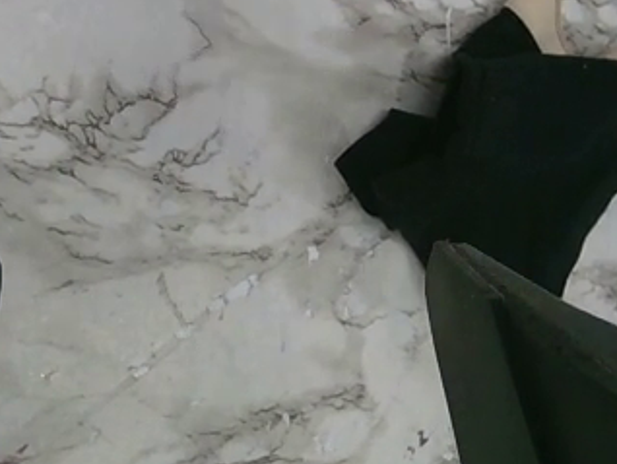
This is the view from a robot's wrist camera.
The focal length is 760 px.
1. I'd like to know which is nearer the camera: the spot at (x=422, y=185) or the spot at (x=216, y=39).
spot at (x=216, y=39)
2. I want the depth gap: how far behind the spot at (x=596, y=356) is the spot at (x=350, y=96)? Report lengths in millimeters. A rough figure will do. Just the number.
261
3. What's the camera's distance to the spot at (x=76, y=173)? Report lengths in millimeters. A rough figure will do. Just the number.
279
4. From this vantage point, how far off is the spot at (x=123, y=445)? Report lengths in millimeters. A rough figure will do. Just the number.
311
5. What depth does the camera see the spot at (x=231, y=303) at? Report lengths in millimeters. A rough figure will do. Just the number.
332
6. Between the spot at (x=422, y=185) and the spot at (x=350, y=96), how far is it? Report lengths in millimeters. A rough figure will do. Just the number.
53
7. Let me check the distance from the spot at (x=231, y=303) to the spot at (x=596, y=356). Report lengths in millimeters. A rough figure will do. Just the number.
250
